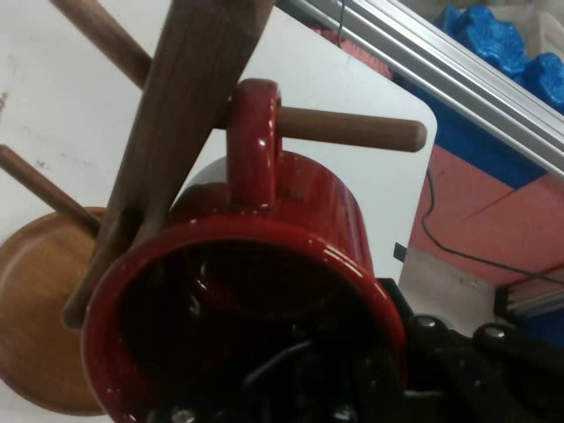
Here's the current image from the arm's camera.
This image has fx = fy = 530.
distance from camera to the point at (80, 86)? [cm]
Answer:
45.5 cm
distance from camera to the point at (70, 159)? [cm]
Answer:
42.5 cm
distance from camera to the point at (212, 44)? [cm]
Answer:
13.9 cm
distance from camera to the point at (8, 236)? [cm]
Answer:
38.3 cm
